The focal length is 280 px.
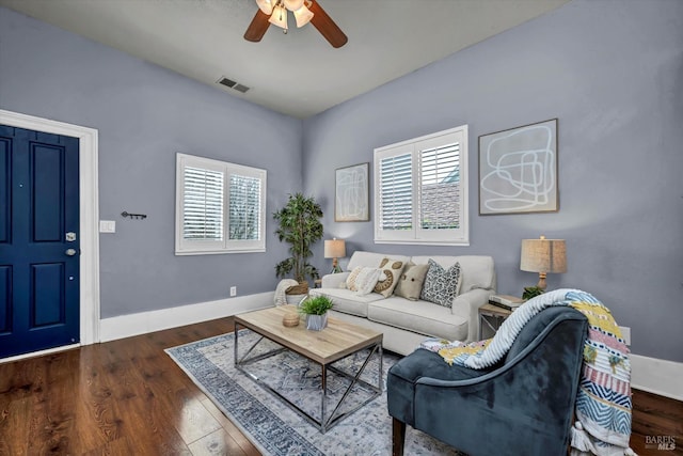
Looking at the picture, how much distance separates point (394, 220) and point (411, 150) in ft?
3.04

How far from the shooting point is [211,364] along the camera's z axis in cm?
257

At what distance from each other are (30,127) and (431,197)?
4.19 meters

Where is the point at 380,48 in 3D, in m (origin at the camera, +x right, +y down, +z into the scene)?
(0.43, -1.98, 3.14)

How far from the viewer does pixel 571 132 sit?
2.50 m

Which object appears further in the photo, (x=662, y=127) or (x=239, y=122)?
(x=239, y=122)

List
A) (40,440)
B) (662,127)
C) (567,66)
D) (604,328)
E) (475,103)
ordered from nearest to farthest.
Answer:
(604,328)
(40,440)
(662,127)
(567,66)
(475,103)

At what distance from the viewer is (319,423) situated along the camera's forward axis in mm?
1742

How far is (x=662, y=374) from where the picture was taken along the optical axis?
82.7 inches

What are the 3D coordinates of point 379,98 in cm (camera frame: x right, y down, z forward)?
(53, -182, 402)

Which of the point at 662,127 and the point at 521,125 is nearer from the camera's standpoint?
the point at 662,127

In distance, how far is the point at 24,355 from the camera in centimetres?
271

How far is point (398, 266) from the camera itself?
3199mm

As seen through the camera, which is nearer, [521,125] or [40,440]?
[40,440]

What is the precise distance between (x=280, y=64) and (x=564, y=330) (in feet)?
12.2

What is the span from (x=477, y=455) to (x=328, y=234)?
3.77m

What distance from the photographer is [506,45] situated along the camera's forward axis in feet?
9.48

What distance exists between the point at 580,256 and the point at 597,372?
1.87 meters

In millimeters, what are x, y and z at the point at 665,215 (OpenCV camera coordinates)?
(2407, -95, 2115)

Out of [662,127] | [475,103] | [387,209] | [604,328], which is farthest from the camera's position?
[387,209]

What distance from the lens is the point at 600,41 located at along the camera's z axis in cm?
238

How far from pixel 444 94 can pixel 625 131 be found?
1.71m

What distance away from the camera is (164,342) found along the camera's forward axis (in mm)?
3123
